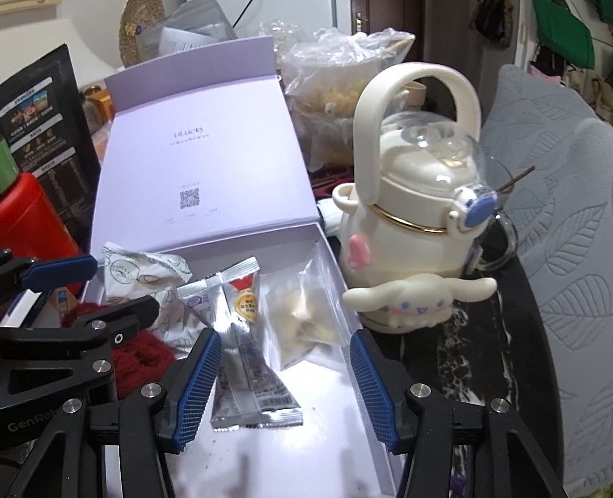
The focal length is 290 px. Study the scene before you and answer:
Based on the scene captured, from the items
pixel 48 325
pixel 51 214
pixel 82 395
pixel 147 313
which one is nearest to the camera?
pixel 82 395

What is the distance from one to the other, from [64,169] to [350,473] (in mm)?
428

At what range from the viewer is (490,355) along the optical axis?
208 millimetres

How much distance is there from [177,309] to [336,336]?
133mm

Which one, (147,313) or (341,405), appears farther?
(341,405)

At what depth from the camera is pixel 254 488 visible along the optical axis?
0.466 ft

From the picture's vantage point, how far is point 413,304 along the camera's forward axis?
6.20 inches

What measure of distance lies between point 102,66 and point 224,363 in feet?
1.881

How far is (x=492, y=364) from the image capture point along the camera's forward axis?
0.202 m

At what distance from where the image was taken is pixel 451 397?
0.611ft

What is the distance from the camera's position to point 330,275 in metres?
0.219

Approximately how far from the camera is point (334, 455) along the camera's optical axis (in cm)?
16.0

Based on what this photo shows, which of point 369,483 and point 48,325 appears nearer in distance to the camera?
point 369,483

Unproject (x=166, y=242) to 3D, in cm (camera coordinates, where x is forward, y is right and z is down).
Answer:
(22.6, -12.1, -0.6)

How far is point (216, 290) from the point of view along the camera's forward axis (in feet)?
0.648

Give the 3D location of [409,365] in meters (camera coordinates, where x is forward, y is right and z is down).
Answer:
(0.210, 0.086, 0.094)

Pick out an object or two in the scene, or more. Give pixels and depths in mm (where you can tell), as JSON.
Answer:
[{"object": "open lilac box", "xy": [366, 475], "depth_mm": 148}, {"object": "grey leaf-patterned cushion", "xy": [592, 267]}, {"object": "cream Cinnamoroll water bottle", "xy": [412, 239]}, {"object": "red canister", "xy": [24, 220]}, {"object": "white printed snack packet", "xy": [139, 276], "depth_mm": 193}, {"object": "silver sachet", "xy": [246, 382], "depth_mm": 168}]

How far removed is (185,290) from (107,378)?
0.440ft
